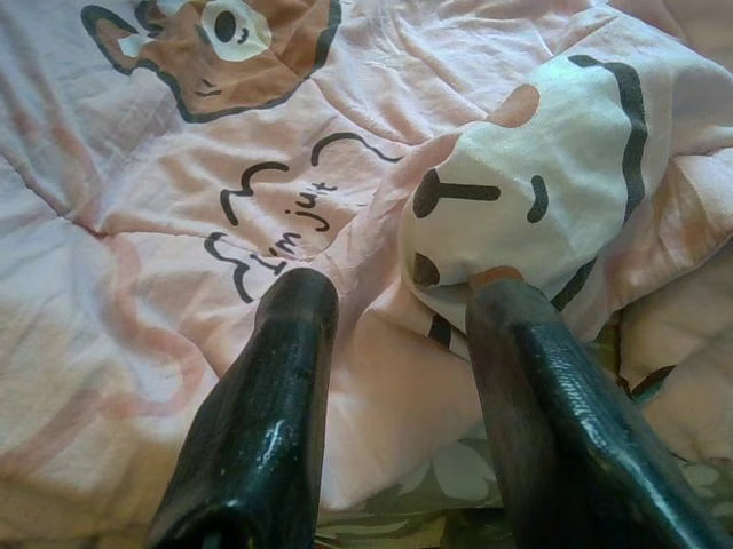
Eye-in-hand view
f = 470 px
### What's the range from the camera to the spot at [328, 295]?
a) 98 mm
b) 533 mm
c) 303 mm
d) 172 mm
a)

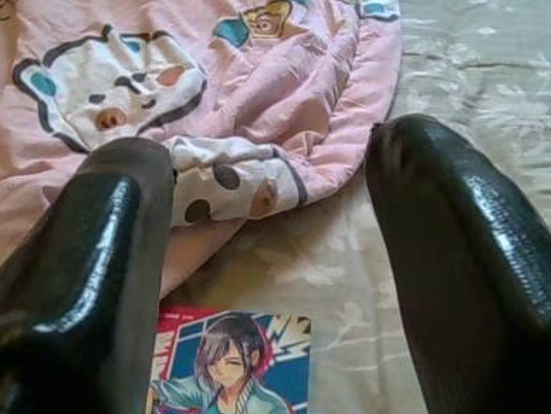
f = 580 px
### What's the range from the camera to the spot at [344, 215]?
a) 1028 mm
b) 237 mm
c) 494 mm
c)

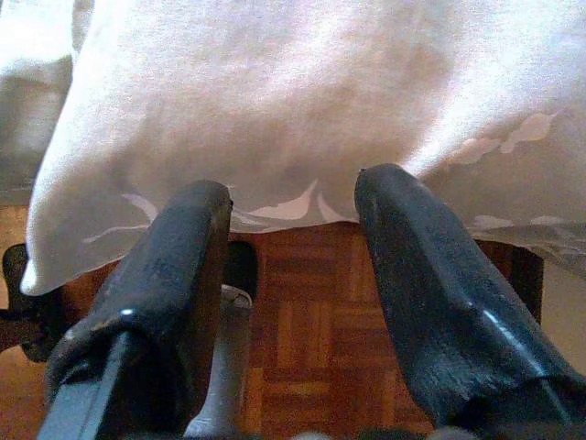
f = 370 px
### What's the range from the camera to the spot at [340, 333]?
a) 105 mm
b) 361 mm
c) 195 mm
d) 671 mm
d)

